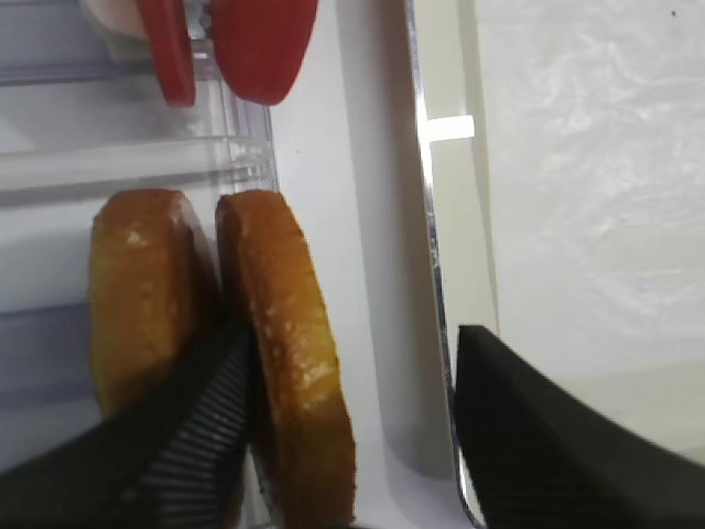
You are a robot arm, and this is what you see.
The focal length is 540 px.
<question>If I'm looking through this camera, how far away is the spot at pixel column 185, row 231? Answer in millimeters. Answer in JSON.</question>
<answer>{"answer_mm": 135}</answer>
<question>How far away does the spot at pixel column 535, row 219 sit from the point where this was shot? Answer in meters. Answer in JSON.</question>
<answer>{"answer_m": 0.229}</answer>
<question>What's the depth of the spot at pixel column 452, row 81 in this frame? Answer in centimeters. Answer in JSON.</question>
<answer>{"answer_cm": 22.1}</answer>
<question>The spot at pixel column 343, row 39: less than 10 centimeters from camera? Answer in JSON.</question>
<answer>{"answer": false}</answer>
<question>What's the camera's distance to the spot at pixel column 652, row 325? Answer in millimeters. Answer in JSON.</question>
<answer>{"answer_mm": 241}</answer>
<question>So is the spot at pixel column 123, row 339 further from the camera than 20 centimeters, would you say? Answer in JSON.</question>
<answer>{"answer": false}</answer>
